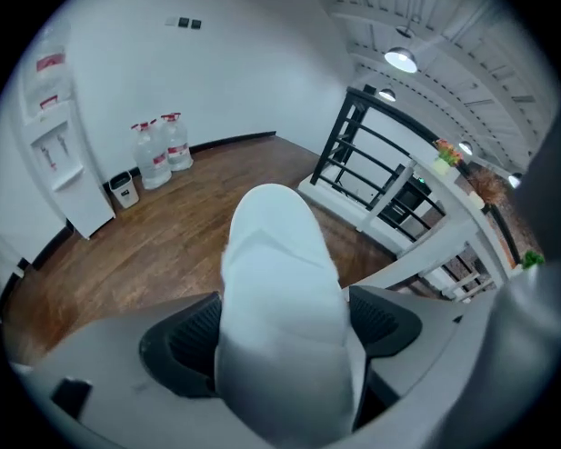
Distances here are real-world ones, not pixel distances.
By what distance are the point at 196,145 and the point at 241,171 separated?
74.6 cm

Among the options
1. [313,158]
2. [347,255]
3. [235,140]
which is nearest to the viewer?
[347,255]

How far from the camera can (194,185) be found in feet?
3.582

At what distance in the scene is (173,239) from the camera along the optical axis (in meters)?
0.739

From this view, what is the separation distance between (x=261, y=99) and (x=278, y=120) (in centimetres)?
72.8

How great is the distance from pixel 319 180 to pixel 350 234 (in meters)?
0.678

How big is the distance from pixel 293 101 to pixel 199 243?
3.022 metres

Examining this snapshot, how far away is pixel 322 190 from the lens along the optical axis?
1344mm

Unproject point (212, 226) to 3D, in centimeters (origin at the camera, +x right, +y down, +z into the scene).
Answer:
(-46.1, 1.6, 87.7)

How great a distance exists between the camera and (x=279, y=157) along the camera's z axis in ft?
6.187

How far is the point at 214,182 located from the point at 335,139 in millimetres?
1141

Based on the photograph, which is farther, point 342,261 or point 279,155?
point 279,155

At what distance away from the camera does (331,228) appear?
1158mm

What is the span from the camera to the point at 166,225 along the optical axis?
782mm

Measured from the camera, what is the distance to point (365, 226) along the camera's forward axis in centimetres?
119.7

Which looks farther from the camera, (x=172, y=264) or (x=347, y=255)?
(x=347, y=255)

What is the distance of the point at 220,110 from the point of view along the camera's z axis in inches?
54.35

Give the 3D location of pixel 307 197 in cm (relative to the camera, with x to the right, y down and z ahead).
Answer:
(27.9, -27.6, 137.3)

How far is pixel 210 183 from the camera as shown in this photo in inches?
45.69

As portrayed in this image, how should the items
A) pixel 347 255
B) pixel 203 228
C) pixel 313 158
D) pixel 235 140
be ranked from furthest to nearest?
pixel 313 158 > pixel 235 140 > pixel 347 255 > pixel 203 228

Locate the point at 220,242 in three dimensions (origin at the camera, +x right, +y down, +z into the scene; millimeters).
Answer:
(-377, 111, 821)

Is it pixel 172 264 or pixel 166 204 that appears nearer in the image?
pixel 172 264

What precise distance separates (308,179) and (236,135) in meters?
1.416
